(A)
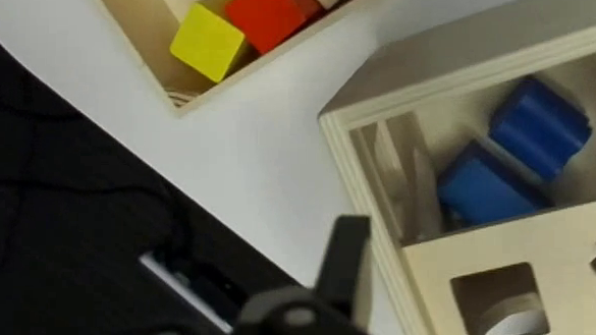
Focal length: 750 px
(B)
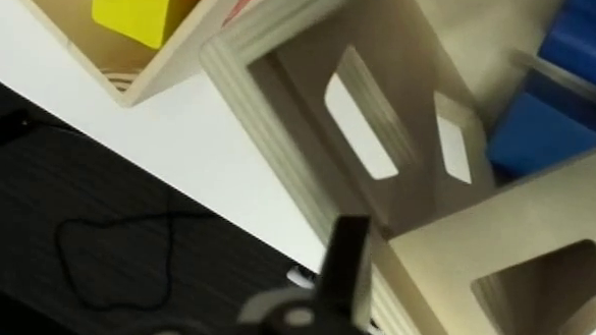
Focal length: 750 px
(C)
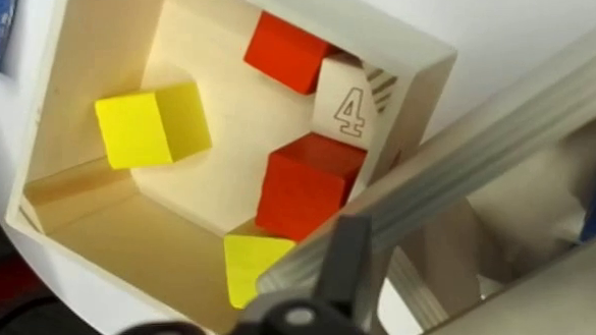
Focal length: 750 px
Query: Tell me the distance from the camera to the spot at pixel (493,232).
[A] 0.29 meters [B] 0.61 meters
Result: [A] 0.29 meters
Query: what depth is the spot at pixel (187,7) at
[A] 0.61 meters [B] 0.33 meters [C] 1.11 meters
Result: [B] 0.33 meters
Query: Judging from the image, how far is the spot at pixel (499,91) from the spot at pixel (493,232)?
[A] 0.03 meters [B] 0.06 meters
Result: [B] 0.06 meters
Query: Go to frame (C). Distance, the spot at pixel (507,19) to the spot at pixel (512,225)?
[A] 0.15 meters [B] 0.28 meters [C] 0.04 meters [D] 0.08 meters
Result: [D] 0.08 meters
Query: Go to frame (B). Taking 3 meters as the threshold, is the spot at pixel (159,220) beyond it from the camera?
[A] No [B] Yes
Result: [A] No
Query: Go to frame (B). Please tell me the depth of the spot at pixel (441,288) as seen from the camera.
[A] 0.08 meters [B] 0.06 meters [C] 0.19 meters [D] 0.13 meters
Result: [C] 0.19 meters
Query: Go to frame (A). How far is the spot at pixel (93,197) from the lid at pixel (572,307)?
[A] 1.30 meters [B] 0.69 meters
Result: [A] 1.30 meters
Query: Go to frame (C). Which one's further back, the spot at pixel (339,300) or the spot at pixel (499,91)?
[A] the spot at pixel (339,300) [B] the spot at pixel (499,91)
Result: [B] the spot at pixel (499,91)
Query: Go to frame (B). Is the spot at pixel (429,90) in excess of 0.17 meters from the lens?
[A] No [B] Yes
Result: [B] Yes
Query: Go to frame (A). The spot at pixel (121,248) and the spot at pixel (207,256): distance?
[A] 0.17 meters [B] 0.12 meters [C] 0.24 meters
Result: [A] 0.17 meters
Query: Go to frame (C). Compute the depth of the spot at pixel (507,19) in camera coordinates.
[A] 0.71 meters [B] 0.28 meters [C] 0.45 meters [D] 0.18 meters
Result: [B] 0.28 meters
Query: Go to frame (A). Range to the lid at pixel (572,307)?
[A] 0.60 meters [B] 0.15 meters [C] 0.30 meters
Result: [C] 0.30 meters
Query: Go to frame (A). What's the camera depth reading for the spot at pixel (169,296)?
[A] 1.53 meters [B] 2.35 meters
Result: [A] 1.53 meters
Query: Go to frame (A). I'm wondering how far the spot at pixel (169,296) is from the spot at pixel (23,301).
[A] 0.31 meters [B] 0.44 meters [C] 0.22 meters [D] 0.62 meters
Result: [A] 0.31 meters
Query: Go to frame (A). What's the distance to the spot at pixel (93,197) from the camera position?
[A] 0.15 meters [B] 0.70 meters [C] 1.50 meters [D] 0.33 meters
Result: [C] 1.50 meters
